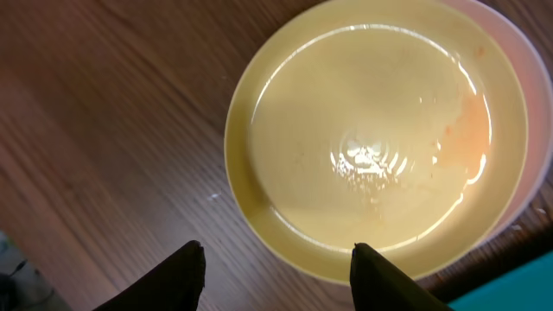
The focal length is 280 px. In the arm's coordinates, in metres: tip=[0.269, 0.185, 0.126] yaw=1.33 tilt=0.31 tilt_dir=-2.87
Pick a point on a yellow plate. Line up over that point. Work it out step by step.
Yellow plate: at (375, 135)
Spot straight below the gripper: (302, 170)
Offset right in the picture ≈ 0.054 m
Offset up in the picture ≈ 0.029 m
Picture right, in the arm's axes = (cos(yaw), sin(yaw)) = (cos(1.33), sin(1.33)) = (0.238, 0.971)
Picture up, in the arm's axes = (-sin(yaw), cos(yaw)) = (-0.971, 0.238)
Move = offset right * picture right + offset up * picture up = 0.054 * (0.238, 0.971) + 0.029 * (-0.971, 0.238) = (-0.015, 0.059) m
New position = tip + move = (0.269, 0.185) + (-0.015, 0.059) = (0.254, 0.244) m
Length of the move = sqrt((-0.015)^2 + 0.059^2) = 0.061 m
Lined up already (within 0.02 m)? 0.061 >= 0.02, so no
